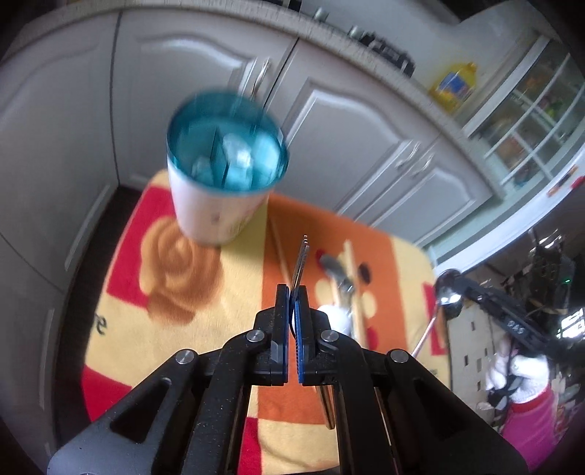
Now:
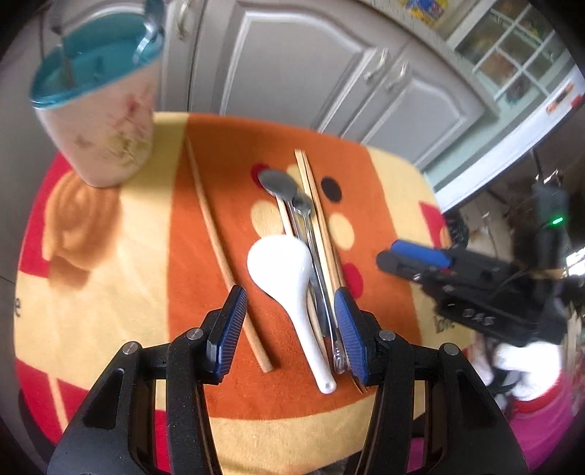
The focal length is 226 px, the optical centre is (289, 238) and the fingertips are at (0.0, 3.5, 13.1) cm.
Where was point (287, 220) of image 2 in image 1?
[336, 295]
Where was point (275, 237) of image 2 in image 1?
[328, 306]
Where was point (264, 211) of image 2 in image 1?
[323, 286]
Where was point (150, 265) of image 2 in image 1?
[248, 316]
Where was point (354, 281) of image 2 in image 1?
[374, 342]
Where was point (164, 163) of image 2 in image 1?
[254, 237]
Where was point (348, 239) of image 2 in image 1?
[372, 310]
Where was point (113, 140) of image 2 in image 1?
[237, 221]
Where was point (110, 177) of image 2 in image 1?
[213, 240]
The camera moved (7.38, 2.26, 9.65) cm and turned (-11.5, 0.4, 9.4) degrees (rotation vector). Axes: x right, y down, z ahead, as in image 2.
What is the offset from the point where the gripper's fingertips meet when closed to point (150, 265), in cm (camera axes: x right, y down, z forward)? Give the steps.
Match in image 1: (248, 316)
Lens distortion: too large to triangulate
Depth by eye ≈ 15.4 cm
Right of the camera ≈ -11.0 cm
Down from the camera ≈ 2.1 cm
Offset = (right, down, depth) - fingertips = (-11.0, 2.1, 15.4) - (0.0, 3.5, 13.1) = (-11.0, -1.4, 2.3) cm
Is that point where the fingertips would close? no
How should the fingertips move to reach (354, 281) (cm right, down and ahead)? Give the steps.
Match in image 1: (374, 342)
Lens distortion: too large to triangulate
Depth by eye ≈ 21.5 cm
Right of the camera ≈ 6.5 cm
Down from the camera ≈ 4.2 cm
Offset = (right, down, depth) - fingertips = (6.5, 4.2, 21.5) - (0.0, 3.5, 13.1) = (6.5, 0.7, 8.4) cm
Is that point where the fingertips would close? no
